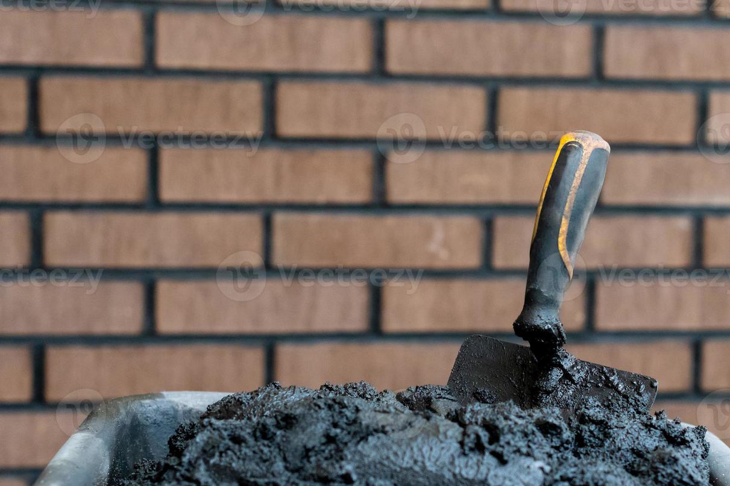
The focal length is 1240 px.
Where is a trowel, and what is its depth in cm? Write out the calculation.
Pixel: (546, 301)
Endpoints: (533, 405), (580, 131)
Apparent span = sqrt((580 - 533)^2 + (405 - 131)^2) = 278 px
Actual span ≈ 17.0 cm
Depth = focal length * actual span / apparent span = 1240 * 17.0 / 278 = 75.8 cm
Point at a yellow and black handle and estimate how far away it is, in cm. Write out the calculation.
Pixel: (560, 233)
Endpoints: (533, 348), (586, 131)
Apparent span = sqrt((586 - 533)^2 + (348 - 131)^2) = 223 px
Actual span ≈ 13.3 cm
Depth = focal length * actual span / apparent span = 1240 * 13.3 / 223 = 74.0 cm
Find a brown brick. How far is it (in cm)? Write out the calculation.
Pixel: (152, 105)
Endpoints: (40, 102), (260, 107)
Apparent span = sqrt((260 - 40)^2 + (107 - 102)^2) = 220 px
Actual span ≈ 19.7 cm
Depth = focal length * actual span / apparent span = 1240 * 19.7 / 220 = 111.0 cm
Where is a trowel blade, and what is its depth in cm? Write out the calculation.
Pixel: (524, 371)
Endpoints: (454, 365), (657, 389)
Apparent span = sqrt((657 - 454)^2 + (389 - 365)^2) = 204 px
Actual span ≈ 13.0 cm
Depth = focal length * actual span / apparent span = 1240 * 13.0 / 204 = 79.0 cm
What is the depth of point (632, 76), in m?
1.162
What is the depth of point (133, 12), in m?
1.100
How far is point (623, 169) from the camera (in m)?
1.167
